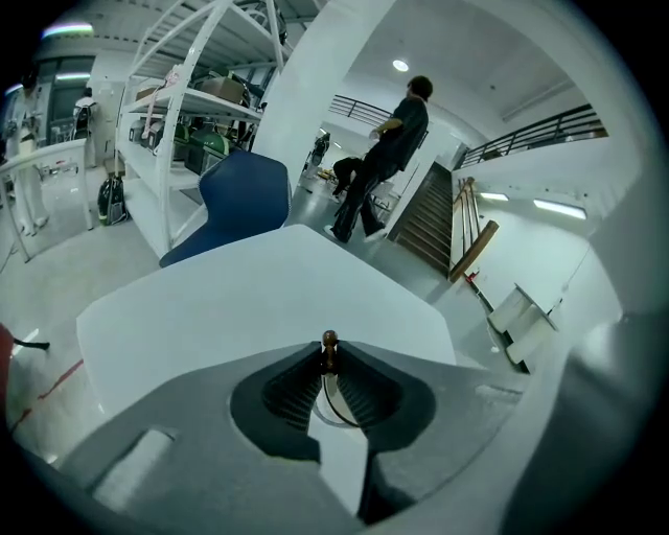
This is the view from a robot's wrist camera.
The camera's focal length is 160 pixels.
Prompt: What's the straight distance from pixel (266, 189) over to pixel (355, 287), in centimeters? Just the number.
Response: 59.7

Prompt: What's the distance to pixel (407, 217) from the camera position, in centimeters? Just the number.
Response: 238.2

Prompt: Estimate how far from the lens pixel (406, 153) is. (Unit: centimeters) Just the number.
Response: 107.2

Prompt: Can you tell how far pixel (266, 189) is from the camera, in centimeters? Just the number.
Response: 65.7

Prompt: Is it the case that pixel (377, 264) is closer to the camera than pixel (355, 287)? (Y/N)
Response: N

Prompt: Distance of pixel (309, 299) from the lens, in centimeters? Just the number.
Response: 32.1

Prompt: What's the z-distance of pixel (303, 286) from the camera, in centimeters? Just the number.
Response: 34.0

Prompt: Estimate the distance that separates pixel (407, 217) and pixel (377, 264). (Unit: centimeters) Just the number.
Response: 111.9

